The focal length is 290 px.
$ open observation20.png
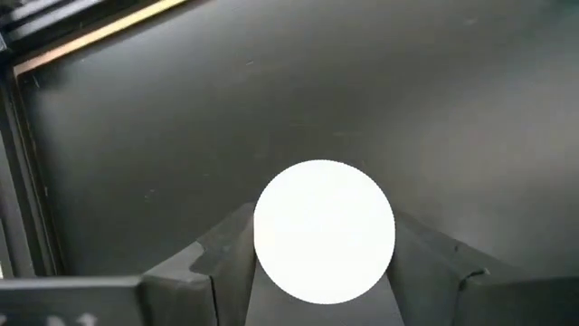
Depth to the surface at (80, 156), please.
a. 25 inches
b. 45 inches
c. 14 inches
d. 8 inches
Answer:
d
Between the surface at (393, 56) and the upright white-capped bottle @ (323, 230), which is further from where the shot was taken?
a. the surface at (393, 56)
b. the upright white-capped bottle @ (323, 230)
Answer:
a
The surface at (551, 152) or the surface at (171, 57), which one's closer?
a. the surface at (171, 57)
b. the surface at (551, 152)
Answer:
b
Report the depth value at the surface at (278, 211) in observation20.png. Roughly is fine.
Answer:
4 inches
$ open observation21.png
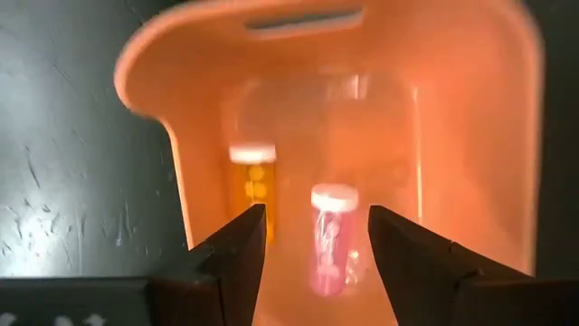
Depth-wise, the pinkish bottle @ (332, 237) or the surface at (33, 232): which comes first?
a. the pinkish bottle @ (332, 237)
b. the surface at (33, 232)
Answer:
a
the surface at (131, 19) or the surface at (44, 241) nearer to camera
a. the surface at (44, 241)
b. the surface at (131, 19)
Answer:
b
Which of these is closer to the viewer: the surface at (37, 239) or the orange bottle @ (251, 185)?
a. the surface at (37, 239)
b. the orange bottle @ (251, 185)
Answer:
b
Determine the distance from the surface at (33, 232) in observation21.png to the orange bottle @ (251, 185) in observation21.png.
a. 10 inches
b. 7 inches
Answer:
b
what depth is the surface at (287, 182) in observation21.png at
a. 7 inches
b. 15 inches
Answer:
a
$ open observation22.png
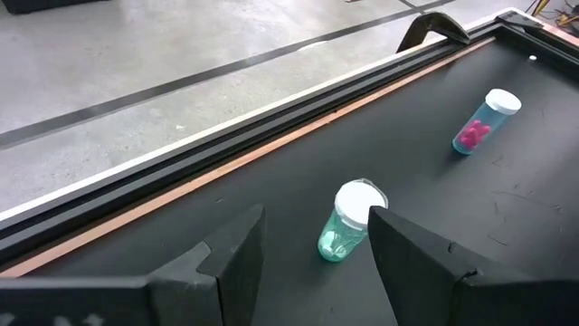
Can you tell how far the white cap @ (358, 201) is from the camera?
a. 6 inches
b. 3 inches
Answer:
a
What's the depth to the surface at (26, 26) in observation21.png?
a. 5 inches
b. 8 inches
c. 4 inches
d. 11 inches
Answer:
b
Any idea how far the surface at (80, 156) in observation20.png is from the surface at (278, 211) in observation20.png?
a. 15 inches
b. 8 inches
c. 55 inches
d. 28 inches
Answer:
b
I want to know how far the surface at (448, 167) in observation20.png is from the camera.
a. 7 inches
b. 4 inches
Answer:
a
